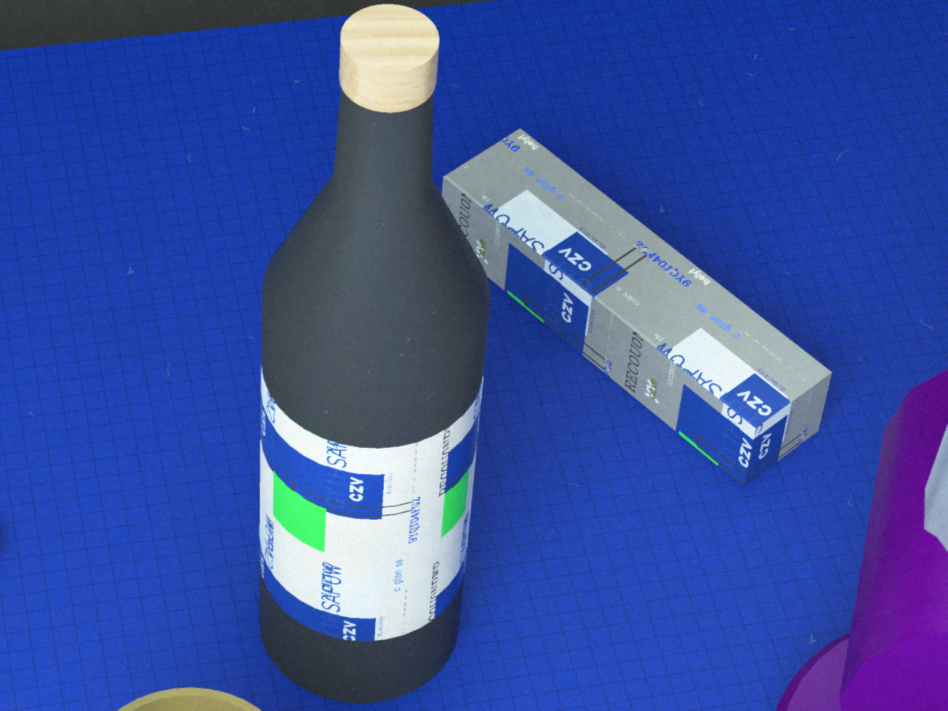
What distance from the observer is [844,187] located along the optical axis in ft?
4.259

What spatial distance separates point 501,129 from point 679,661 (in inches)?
11.38

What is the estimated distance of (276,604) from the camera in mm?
1086

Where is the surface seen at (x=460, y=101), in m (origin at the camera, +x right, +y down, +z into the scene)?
(-0.006, -0.113, 1.319)

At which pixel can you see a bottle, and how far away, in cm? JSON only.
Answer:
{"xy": [370, 391], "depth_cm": 97.1}

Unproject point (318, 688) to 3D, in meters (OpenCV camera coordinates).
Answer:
(-0.058, 0.123, 1.104)

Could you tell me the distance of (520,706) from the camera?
3.639ft

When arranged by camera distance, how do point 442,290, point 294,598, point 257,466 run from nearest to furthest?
point 442,290, point 294,598, point 257,466

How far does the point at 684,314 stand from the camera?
3.910 feet

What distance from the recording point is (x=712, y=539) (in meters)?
1.166

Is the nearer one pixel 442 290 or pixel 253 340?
pixel 442 290

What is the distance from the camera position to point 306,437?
3.276ft

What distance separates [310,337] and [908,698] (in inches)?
8.81

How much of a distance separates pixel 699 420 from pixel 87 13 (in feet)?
1.484

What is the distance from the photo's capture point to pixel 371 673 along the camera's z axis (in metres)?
1.092

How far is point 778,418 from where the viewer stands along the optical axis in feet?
3.827

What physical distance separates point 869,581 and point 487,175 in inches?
13.02

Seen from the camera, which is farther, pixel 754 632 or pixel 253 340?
pixel 253 340
